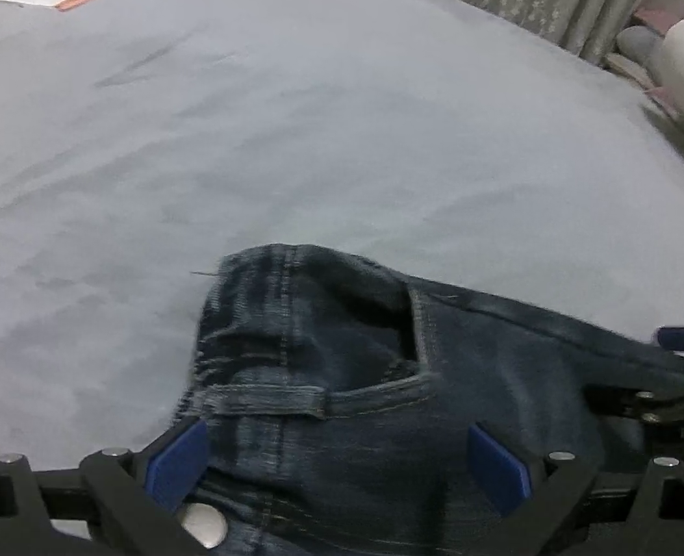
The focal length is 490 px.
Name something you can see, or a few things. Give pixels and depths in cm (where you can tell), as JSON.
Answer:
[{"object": "jeans", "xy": [365, 382]}, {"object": "bed", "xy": [267, 123], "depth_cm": 36.4}]

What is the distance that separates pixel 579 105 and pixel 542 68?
0.149 metres

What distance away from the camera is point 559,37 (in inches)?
73.00

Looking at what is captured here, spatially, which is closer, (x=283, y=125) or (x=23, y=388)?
(x=23, y=388)

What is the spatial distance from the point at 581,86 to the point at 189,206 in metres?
0.875

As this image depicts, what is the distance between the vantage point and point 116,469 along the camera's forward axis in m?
0.087

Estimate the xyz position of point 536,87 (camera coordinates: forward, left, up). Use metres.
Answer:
(0.685, -0.306, 0.306)

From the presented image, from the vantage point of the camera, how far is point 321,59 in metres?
0.497

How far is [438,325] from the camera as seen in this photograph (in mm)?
225

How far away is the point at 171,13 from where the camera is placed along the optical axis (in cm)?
52.8

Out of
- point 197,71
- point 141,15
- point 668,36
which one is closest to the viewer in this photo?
point 197,71

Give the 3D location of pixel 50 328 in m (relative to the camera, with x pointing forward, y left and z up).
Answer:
(0.192, 0.133, -0.021)

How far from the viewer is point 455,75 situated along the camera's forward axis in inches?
22.83

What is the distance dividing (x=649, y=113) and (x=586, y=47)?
1.190m

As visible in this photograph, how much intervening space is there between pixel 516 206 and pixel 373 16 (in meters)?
0.491

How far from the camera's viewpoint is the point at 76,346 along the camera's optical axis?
0.627 feet

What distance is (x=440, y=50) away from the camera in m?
0.651

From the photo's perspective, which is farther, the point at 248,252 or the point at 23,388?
the point at 248,252
